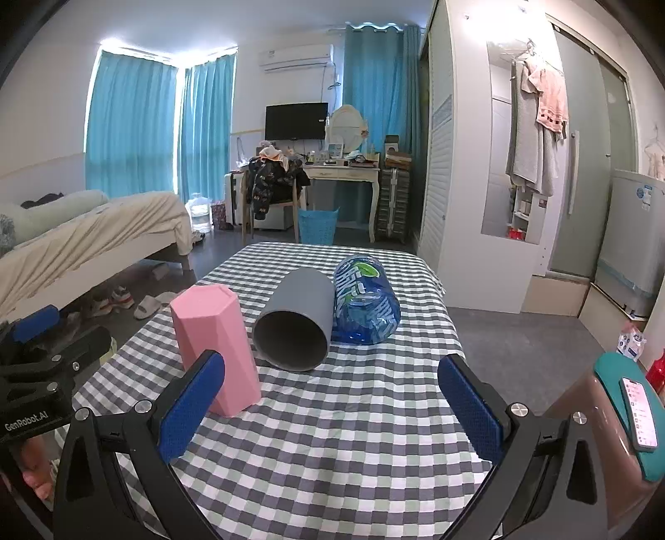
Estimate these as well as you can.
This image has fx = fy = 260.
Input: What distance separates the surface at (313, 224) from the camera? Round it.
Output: approx. 80 inches
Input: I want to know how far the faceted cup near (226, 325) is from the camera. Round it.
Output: approx. 6 inches
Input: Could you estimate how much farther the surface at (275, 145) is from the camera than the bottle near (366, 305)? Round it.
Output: approx. 92 inches
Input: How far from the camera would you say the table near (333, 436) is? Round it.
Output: approx. 7 inches
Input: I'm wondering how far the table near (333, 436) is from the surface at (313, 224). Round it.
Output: approx. 77 inches
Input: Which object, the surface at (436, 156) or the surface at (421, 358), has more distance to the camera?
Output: the surface at (436, 156)
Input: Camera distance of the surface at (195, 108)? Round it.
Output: approx. 104 inches
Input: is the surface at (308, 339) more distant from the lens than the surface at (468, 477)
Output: yes
